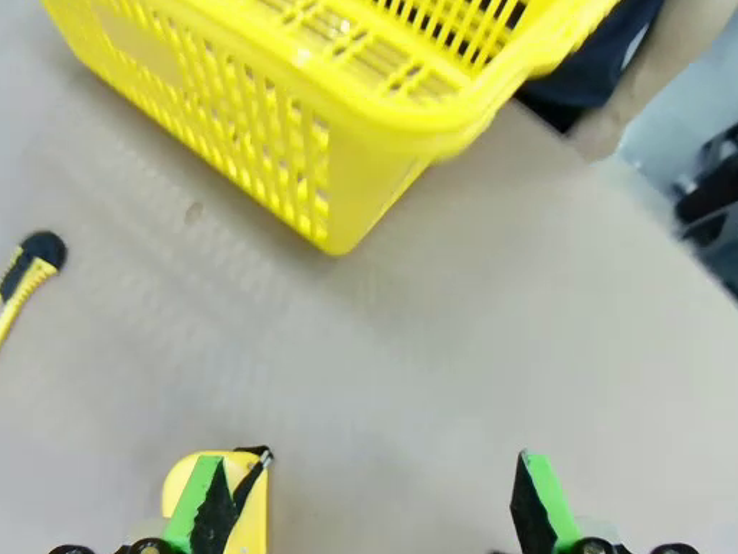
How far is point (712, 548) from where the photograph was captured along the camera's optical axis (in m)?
0.299

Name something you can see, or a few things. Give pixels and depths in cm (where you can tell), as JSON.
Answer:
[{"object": "tape measure", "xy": [245, 514]}, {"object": "basket", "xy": [340, 78], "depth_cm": 13.8}]

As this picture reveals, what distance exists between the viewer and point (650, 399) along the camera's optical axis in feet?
1.084

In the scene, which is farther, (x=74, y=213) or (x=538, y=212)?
(x=538, y=212)

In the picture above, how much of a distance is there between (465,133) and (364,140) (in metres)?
0.029

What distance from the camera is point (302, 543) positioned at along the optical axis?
0.268 meters

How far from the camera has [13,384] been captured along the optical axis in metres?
0.269

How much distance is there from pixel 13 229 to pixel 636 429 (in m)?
0.455

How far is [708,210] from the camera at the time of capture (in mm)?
1477

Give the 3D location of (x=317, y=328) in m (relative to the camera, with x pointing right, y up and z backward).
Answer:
(-0.031, -0.031, -0.312)

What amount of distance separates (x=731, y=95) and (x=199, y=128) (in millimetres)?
2545

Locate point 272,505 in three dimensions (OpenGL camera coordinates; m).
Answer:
(-0.055, -0.129, -0.272)

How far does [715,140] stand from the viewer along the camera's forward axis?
1.695 meters

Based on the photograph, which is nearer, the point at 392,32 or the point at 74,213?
the point at 74,213

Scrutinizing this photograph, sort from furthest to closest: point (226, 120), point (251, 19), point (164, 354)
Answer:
point (164, 354) → point (226, 120) → point (251, 19)

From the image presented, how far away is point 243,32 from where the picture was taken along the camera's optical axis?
142 mm

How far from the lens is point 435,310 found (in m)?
0.327

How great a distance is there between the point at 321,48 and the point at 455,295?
21.8cm
